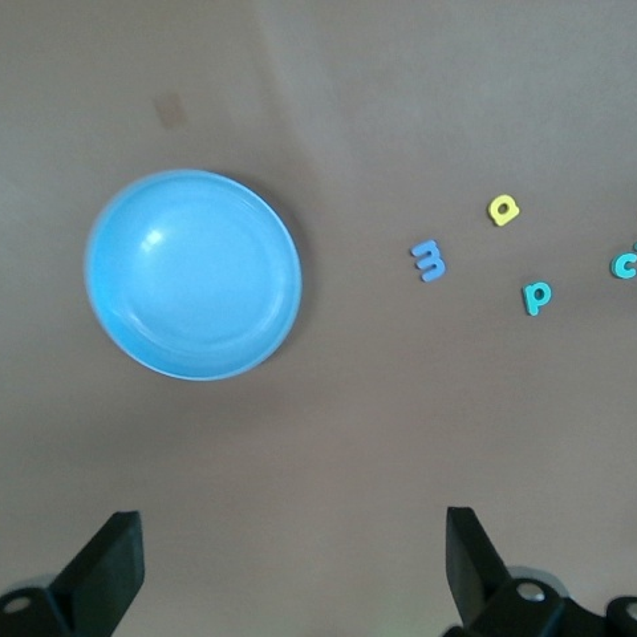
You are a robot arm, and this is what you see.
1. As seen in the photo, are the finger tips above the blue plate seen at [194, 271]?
No
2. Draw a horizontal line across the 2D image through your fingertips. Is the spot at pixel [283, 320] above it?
Yes
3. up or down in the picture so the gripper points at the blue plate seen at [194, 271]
Up
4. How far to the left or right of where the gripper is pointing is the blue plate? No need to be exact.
12 cm to the left
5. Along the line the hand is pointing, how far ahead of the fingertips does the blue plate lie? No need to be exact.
34 cm
